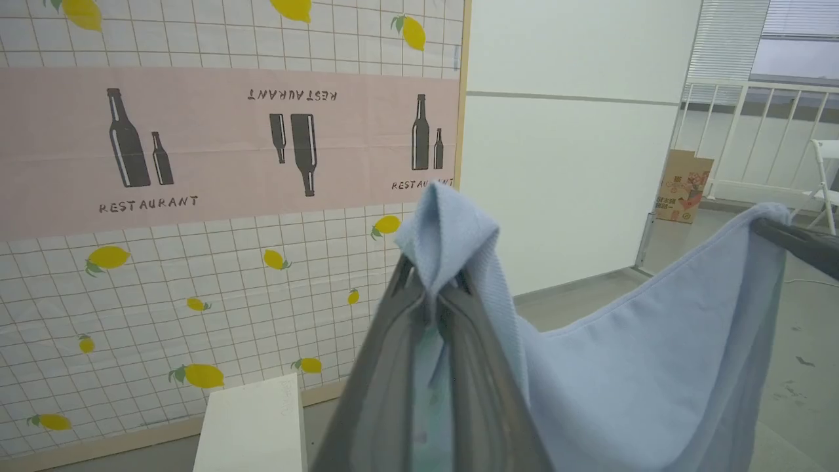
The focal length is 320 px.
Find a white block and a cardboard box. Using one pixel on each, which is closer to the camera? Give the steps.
White block: at (252, 427), depth ≈ 73.9 cm
Cardboard box: at (682, 187), depth ≈ 230.9 cm
Compare the depths: 73.9 < 230.9
Closer to the camera: white block
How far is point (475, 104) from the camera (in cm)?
100.2
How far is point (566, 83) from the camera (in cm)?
110.4
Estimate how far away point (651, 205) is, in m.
1.50
